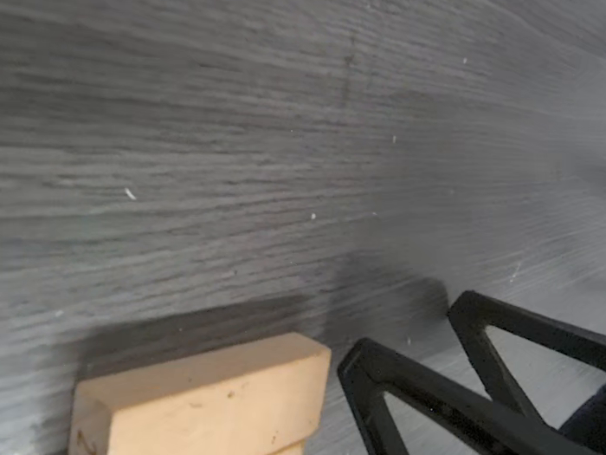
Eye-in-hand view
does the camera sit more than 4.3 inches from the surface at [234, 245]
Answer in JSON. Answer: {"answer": true}
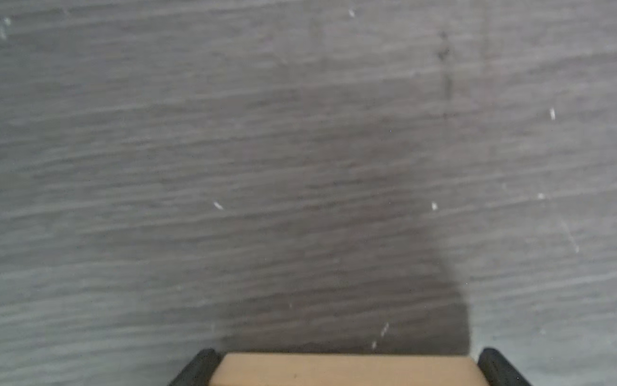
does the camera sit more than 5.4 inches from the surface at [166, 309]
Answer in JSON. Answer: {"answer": false}
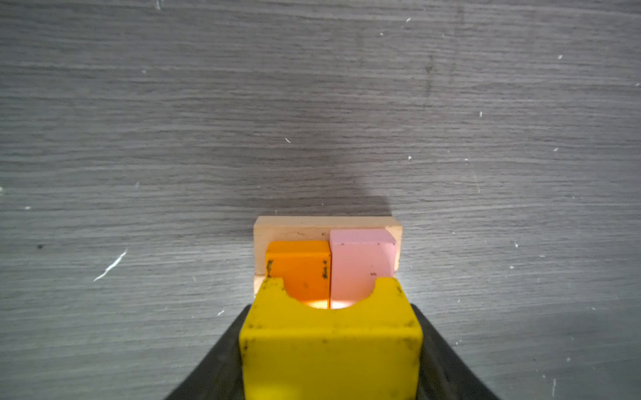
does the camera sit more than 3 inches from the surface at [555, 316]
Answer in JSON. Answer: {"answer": true}
